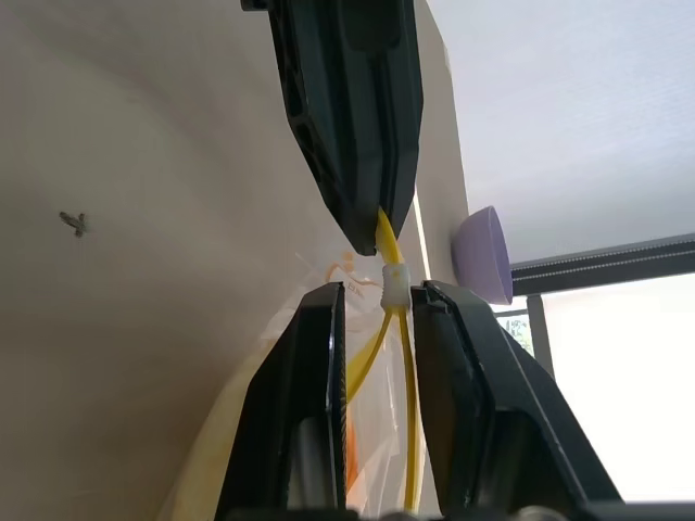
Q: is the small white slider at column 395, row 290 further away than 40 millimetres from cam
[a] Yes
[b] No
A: a
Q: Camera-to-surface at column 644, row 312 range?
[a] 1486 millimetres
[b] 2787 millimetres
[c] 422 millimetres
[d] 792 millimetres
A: d
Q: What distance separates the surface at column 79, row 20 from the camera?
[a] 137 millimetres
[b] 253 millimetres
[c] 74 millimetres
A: a
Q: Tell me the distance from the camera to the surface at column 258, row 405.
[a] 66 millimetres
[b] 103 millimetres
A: a
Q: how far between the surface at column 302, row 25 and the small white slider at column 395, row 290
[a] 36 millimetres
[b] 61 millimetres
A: b
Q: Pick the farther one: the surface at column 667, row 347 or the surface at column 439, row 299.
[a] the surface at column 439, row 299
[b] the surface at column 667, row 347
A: b
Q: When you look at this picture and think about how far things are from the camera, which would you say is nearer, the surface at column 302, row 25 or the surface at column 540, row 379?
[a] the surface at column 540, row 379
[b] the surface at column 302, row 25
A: a
